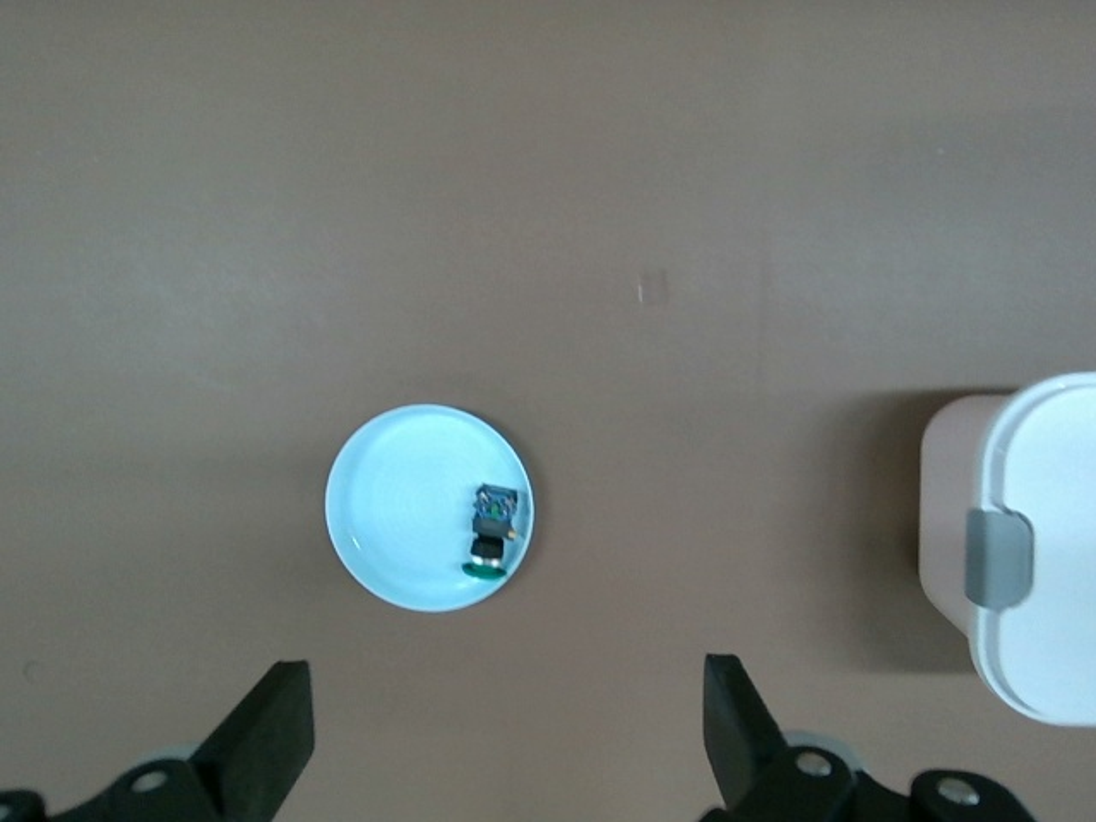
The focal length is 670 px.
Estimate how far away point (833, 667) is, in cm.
59.5
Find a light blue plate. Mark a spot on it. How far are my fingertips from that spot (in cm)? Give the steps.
Where the fingertips would meet: pixel (512, 669), depth ≈ 16.4 cm
Light blue plate: pixel (408, 471), depth ≈ 59.4 cm
Forward = object depth − fingertip depth = 59.4 − 16.4 = 43.0 cm
Right of the fingertips ≈ -12.0 cm
Down from the fingertips ≈ -1.4 cm
Total distance = √(forward² + right² + down²) = √(43.0² + (-12.0)² + (-1.4)²) = 44.7 cm
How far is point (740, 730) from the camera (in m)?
0.117
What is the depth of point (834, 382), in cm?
57.2
